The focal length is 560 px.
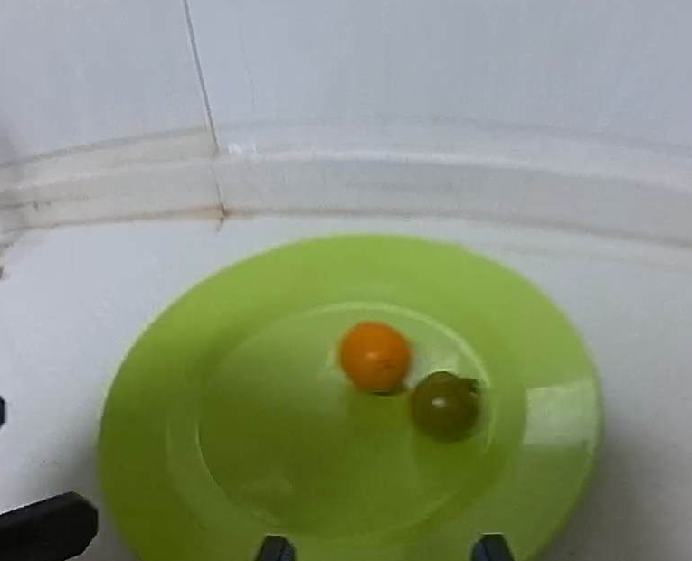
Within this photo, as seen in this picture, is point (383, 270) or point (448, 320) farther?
point (383, 270)

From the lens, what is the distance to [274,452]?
224mm

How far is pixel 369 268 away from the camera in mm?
301

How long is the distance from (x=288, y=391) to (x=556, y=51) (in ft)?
0.791

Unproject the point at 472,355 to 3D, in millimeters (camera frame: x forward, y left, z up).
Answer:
(252, -59, -34)

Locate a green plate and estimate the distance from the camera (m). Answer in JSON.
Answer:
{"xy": [158, 467], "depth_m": 0.213}

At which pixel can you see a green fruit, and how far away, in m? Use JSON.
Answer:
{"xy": [445, 406], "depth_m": 0.209}

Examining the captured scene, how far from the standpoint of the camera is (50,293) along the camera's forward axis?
0.356 m

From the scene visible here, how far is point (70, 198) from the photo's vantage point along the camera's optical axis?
42.2cm

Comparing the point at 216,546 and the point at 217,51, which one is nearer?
the point at 216,546

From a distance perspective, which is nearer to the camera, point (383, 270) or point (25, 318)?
point (383, 270)

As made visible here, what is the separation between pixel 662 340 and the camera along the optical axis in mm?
259

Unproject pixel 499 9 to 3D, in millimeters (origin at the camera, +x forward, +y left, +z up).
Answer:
(284, -82, 159)

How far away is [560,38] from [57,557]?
332mm

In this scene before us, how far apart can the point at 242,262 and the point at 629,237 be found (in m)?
0.242

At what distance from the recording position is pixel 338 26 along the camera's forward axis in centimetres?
31.3

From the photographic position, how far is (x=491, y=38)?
0.296 metres

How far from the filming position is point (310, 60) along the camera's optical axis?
1.084ft

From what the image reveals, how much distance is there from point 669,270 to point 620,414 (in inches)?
5.09
